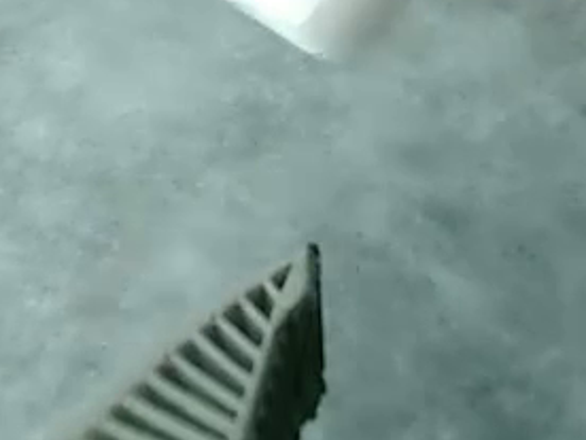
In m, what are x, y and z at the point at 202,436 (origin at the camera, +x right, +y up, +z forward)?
(-0.008, -0.020, 0.095)

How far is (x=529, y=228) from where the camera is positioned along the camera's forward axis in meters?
0.15

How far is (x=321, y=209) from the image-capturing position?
0.535 feet

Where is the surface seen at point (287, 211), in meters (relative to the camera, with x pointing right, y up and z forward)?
(-0.001, 0.001, 0.165)

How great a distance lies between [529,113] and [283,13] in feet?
0.14

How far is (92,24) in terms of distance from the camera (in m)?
0.18

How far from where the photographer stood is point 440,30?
0.16 meters

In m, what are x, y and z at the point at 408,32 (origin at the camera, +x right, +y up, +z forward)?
(0.020, 0.032, 0.163)

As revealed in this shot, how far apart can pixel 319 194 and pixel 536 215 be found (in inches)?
1.45

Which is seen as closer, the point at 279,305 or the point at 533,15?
the point at 279,305

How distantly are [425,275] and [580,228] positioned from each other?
26 millimetres

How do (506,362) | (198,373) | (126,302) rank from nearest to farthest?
(198,373)
(506,362)
(126,302)

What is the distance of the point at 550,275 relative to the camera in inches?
5.85

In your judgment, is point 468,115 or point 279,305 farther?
point 468,115

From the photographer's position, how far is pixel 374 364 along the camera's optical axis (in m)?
0.16

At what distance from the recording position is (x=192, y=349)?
0.352 feet

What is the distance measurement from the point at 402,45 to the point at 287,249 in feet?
0.13

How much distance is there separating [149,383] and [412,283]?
64 millimetres

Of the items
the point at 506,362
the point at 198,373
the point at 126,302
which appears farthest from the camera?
the point at 126,302

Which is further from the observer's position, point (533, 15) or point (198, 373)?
point (533, 15)

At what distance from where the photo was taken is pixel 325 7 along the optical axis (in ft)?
0.51

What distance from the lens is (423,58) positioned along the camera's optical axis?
6.36 inches

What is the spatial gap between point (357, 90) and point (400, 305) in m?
0.04
